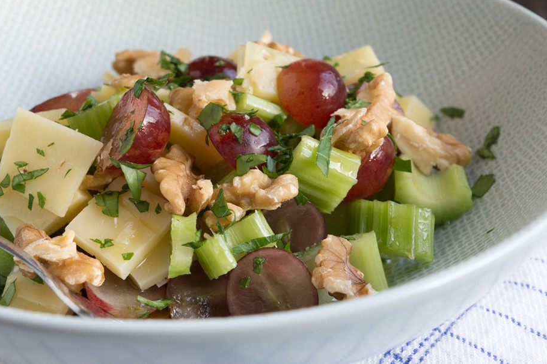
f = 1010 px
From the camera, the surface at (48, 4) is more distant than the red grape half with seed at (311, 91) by 77 millimetres.
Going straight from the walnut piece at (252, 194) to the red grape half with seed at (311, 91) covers 39 millimetres.
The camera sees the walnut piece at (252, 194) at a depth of 254 millimetres.
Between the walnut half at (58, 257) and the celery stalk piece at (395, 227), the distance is 90 millimetres.
